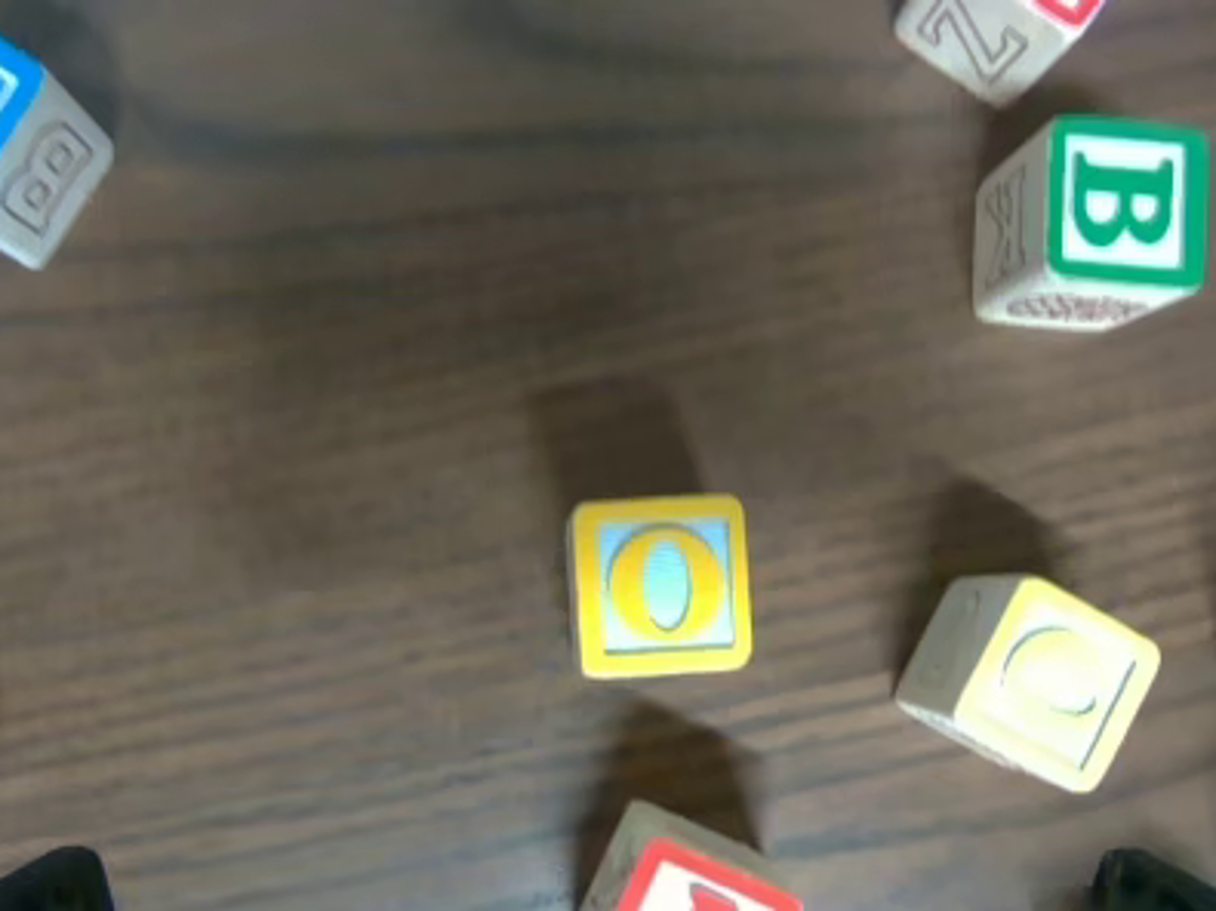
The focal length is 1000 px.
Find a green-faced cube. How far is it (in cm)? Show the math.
Location: (1097, 195)
Opposite edges: (976, 218), (1204, 229)
Apparent size = √((1204 - 976)² + (229 - 218)²) = 228 px
Physical size ≈ 4.1 cm
Depth = focal length · physical size / apparent size = 1000 · 4.1 / 228 = 18.0 cm
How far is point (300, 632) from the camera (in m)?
0.20
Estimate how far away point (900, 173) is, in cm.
20.8
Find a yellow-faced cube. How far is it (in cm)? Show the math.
Location: (660, 598)
Opposite edges: (570, 592), (746, 581)
Apparent size = √((746 - 570)² + (592 - 581)²) = 176 px
Physical size ≈ 3.0 cm
Depth = focal length · physical size / apparent size = 1000 · 3.0 / 176 = 17.0 cm
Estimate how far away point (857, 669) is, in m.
0.20
